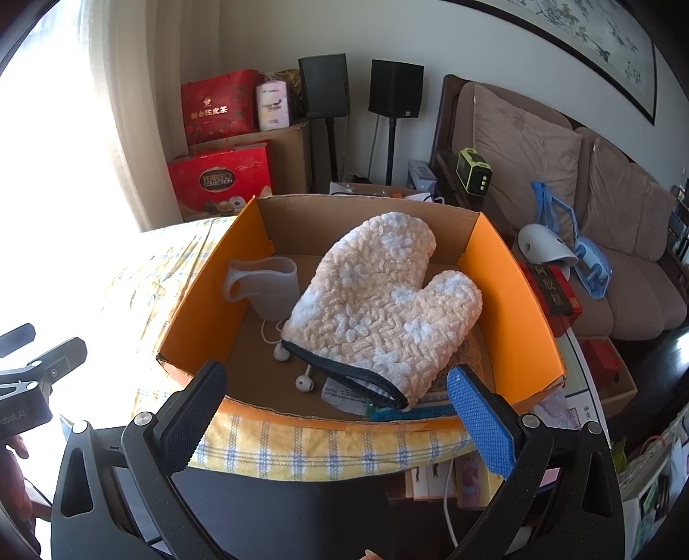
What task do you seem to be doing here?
I seem to be reaching to pick up or put down an item in an open box.
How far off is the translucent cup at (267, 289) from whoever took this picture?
248 mm
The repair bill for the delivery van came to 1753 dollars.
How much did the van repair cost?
The van repair cost 1753 dollars.
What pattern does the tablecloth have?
It has a yellow, white and blue checked pattern.
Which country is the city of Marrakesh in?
Marrakesh is in Morocco.
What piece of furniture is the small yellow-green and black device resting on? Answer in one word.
Sofa.
